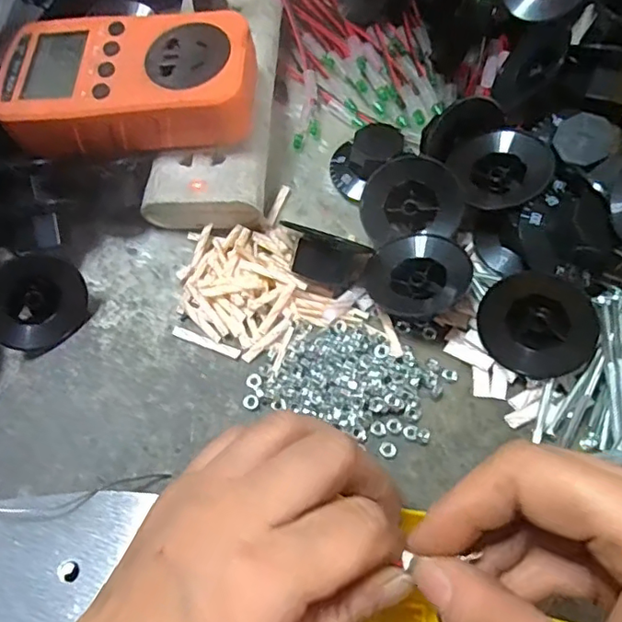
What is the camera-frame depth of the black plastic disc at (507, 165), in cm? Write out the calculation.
Edge pixels: (445, 163), (556, 163)
Actual size parallel to the image plane: about 5.5 cm
Size in pixels = 556 - 445 = 111 px
Focal length: about 560 px
Depth = focal length * actual size / size in pixels = 560 * 5.5 / 111 = 27.7 cm
